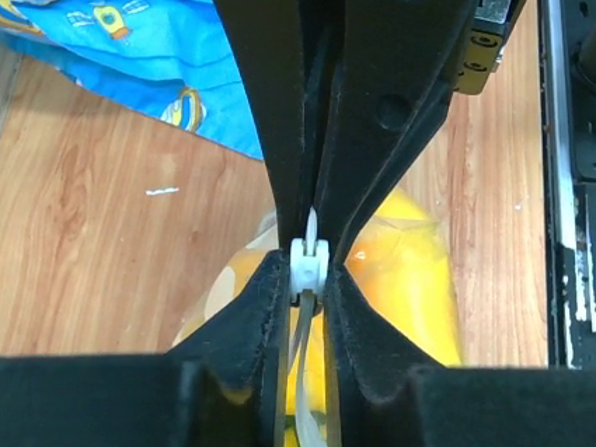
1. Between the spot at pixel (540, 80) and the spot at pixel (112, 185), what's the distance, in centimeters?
approximately 36.2 centimeters
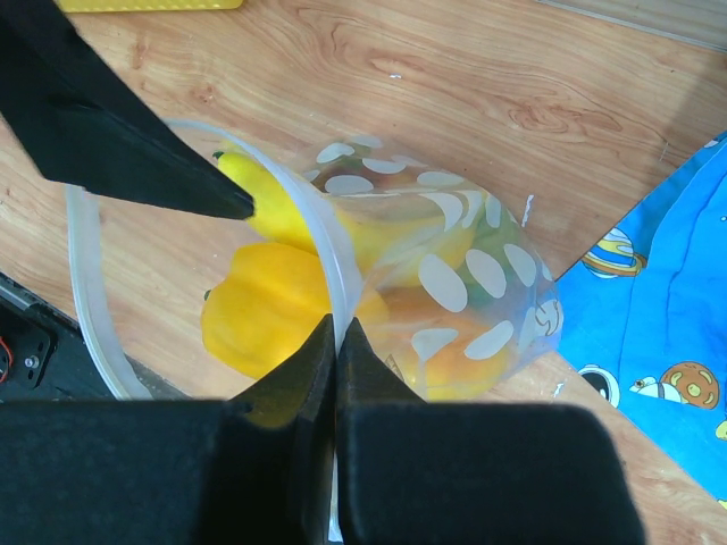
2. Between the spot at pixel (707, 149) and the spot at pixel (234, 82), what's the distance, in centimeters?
approximately 38.8 centimeters
